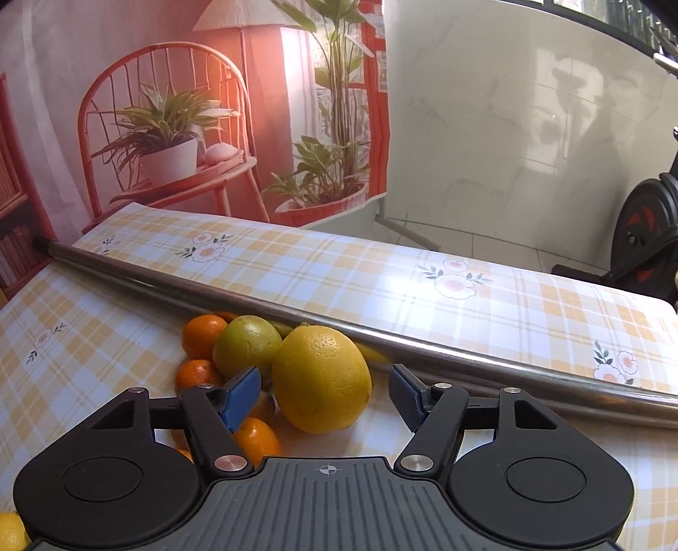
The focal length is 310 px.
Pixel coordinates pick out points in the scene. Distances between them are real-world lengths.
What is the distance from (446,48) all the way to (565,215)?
780 millimetres

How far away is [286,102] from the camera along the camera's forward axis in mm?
701

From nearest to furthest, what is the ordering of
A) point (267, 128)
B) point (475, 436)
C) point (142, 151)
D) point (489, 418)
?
point (489, 418)
point (475, 436)
point (142, 151)
point (267, 128)

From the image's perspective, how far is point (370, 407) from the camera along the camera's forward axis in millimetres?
191

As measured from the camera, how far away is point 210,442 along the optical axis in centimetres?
6.4

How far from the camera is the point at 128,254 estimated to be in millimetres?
365

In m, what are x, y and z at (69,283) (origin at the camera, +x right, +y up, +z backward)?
(-0.346, 0.018, -0.326)

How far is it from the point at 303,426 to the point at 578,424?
187 mm

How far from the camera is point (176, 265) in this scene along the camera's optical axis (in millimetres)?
332

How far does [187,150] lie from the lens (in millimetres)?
616

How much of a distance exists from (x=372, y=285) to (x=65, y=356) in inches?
12.31

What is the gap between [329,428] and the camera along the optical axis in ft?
0.526

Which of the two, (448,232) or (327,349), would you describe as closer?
(327,349)

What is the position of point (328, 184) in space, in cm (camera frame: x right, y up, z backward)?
(0.9, 34.1, -92.4)

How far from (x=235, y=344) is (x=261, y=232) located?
219 millimetres

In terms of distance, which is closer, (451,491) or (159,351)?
(451,491)

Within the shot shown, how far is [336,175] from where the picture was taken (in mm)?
921
